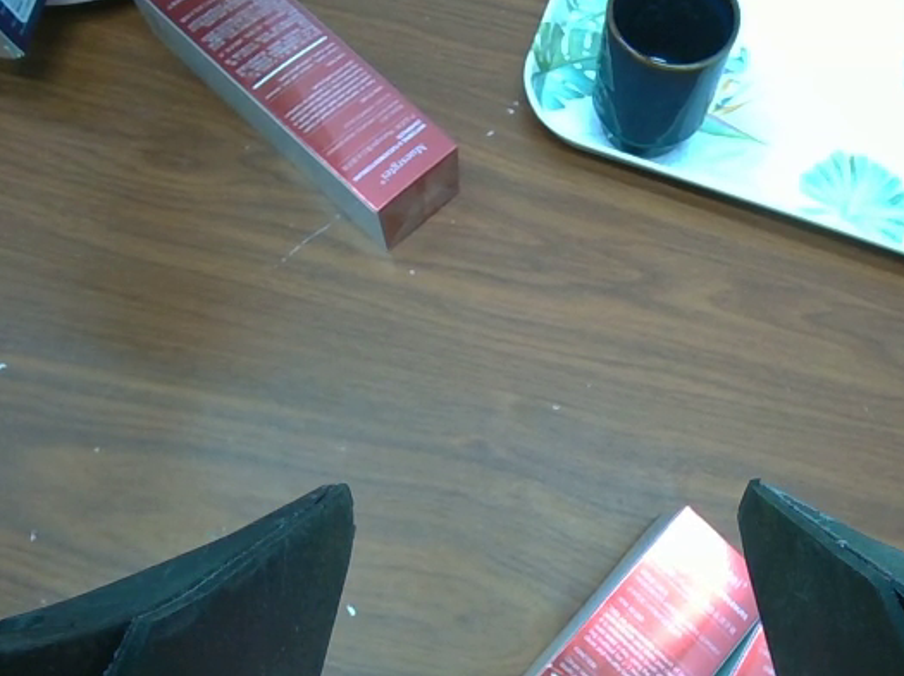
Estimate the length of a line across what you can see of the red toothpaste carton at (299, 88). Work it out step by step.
True size: about 6.3 cm
Edge pixels: (260, 131), (342, 44)
Apparent size = sqrt((342 - 260)^2 + (131 - 44)^2) = 120 px
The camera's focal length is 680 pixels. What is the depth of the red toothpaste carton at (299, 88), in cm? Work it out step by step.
Depth = focal length * true size / apparent size = 680 * 6.3 / 120 = 35.7 cm
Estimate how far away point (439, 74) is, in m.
0.395
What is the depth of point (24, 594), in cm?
30.4
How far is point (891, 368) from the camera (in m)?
0.373
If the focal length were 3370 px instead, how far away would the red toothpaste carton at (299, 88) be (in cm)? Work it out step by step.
Depth = focal length * true size / apparent size = 3370 * 6.3 / 120 = 176.9 cm
